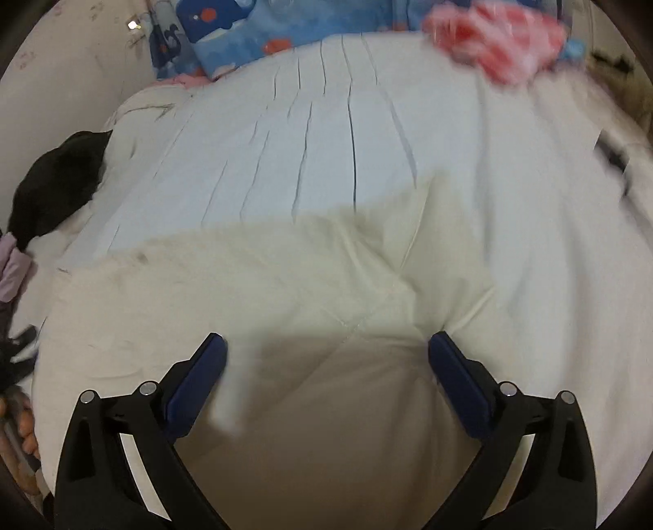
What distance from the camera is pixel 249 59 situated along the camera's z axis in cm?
59.1

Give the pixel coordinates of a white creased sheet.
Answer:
[326,143]
